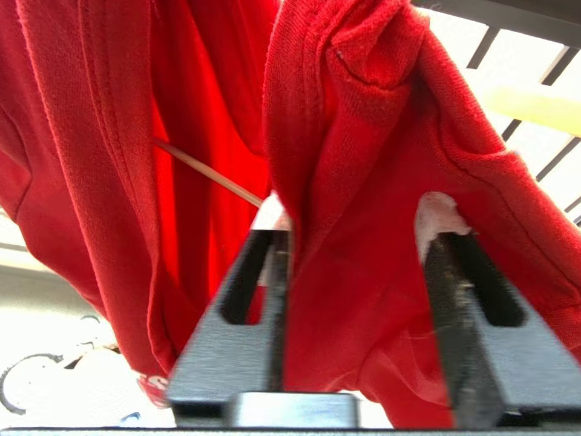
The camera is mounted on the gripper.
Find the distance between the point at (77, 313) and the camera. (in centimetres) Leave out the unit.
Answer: 126.0
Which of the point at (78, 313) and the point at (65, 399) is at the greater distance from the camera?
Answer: point at (78, 313)
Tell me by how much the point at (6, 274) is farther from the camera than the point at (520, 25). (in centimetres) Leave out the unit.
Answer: 82.1
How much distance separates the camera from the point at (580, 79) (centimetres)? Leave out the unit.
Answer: 57.6
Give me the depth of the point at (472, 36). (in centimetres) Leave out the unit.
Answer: 56.5
